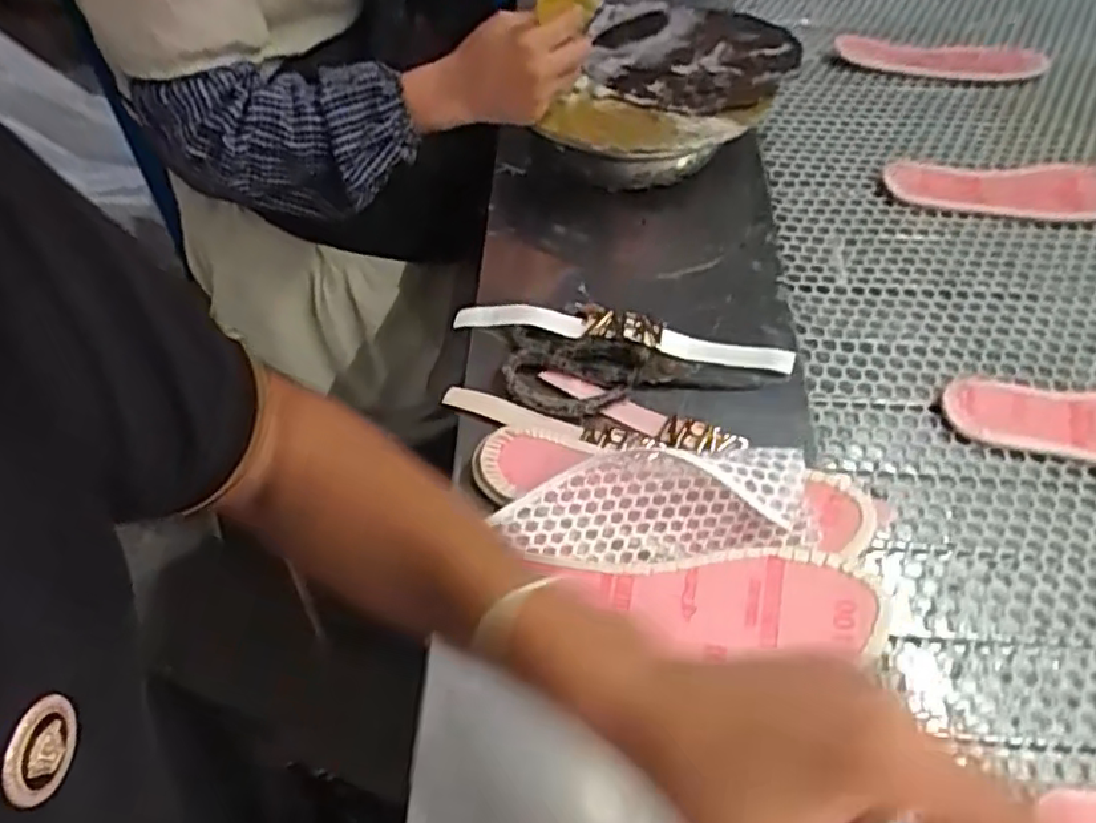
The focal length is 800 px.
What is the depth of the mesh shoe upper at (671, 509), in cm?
48.3
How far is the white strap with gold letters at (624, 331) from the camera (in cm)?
60.2
